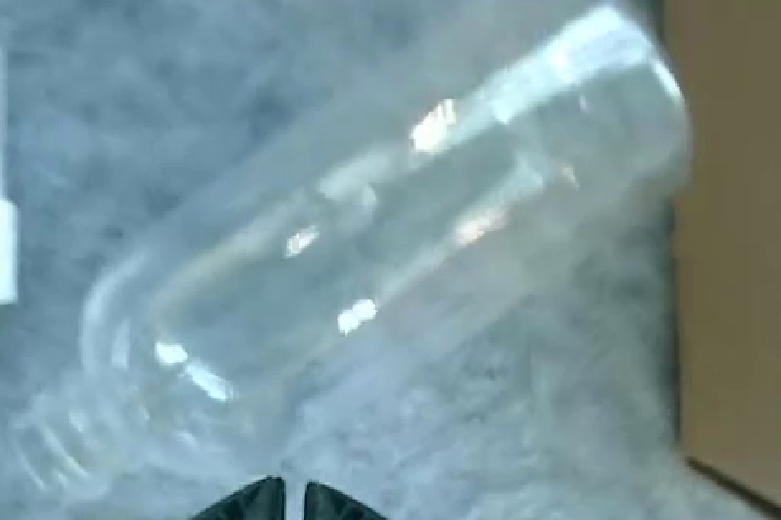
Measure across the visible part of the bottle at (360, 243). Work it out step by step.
True span: about 14.5 cm
Edges: (33, 472), (653, 39)
Apparent span = sqrt((653 - 33)^2 + (472 - 39)^2) = 756 px
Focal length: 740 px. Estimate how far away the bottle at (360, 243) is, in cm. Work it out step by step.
Distance = focal length * true span / apparent span = 740 * 14.5 / 756 = 14.2 cm
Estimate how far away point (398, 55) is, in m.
0.139
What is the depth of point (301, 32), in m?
0.136
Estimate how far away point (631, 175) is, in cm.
14.7
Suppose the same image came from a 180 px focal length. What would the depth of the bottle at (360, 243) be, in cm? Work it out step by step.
Distance = focal length * true span / apparent span = 180 * 14.5 / 756 = 3.5 cm
